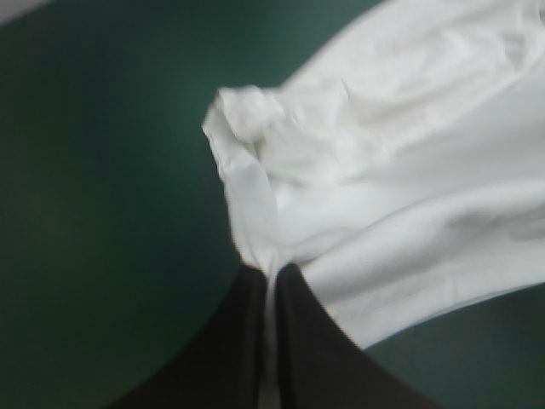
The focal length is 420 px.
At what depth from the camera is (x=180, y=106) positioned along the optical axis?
0.45m

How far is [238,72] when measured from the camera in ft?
1.50

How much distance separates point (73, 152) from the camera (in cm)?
43.6

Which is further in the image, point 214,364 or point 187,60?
point 187,60

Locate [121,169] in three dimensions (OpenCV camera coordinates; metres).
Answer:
(-0.148, -0.014, 0.422)

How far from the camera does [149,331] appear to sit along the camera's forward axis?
0.37m

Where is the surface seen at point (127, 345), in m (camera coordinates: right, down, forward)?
(-0.122, 0.140, 0.367)

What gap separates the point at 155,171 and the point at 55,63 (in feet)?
0.63

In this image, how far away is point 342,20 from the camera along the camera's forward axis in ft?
1.53

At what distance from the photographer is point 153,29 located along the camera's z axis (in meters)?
0.48

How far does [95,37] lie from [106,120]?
0.11 metres

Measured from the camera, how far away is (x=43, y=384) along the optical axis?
1.184ft

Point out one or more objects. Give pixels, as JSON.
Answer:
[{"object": "T-shirt", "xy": [400, 169]}]

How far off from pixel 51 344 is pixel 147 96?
25.6 centimetres

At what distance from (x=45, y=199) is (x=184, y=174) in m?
0.14

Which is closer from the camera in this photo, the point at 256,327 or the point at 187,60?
the point at 256,327

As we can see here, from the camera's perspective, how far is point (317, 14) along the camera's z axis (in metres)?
0.47
